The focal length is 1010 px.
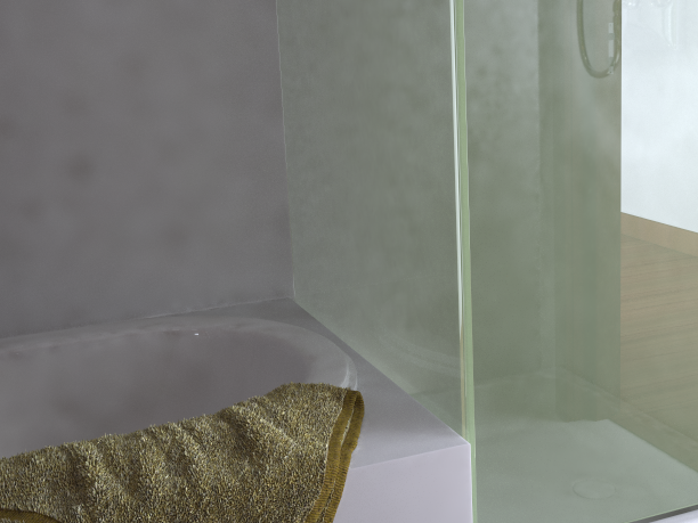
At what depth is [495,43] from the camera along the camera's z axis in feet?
5.41

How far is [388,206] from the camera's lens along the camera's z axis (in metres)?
1.97

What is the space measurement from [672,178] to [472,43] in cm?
48

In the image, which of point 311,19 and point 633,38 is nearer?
point 633,38

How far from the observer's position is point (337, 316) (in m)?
2.36

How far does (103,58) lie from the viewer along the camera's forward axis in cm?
239

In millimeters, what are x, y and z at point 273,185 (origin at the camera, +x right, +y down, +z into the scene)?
(-194, -197, 2600)

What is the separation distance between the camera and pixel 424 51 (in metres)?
1.71

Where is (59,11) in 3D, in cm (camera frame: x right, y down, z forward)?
(-67, -58, 234)

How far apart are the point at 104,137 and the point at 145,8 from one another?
322 mm

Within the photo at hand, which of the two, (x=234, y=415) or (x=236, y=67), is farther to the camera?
(x=236, y=67)

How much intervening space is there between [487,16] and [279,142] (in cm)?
104

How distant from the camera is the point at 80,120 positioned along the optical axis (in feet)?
7.89

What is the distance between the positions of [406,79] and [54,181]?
39.9 inches

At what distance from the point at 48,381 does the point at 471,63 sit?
4.08ft

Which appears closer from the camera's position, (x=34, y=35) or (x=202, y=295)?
(x=34, y=35)

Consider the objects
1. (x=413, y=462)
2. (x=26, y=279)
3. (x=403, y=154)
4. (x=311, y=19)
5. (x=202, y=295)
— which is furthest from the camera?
(x=202, y=295)

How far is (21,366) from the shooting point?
228 cm

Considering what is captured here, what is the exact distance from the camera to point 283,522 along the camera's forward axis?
159 centimetres

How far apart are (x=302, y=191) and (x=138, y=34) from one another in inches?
21.3

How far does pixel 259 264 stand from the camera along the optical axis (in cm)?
263

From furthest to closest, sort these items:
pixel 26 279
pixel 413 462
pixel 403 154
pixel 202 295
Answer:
pixel 202 295 → pixel 26 279 → pixel 403 154 → pixel 413 462

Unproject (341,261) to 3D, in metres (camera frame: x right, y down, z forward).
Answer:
(-0.02, 0.00, 2.28)
